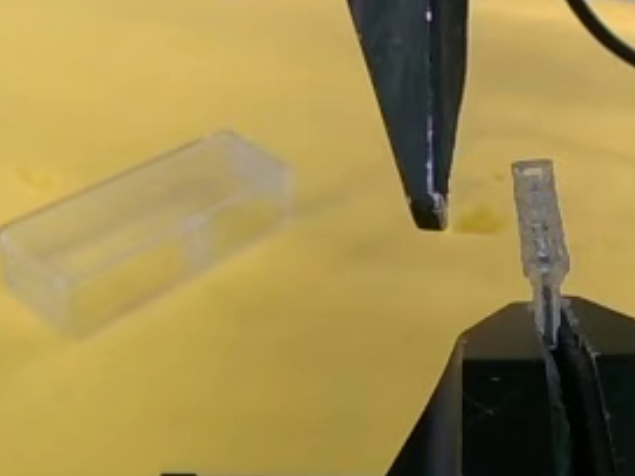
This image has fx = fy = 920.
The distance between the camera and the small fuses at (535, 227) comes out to 8.9 cm.
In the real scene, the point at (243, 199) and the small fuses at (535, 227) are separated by 23.8 cm, point to point.
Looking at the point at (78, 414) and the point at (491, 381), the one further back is the point at (78, 414).
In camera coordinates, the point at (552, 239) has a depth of 9.0 cm.
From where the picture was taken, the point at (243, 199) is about 32.3 cm away.
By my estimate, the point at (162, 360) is 27.5 cm from the camera.
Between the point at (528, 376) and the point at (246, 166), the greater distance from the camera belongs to the point at (246, 166).
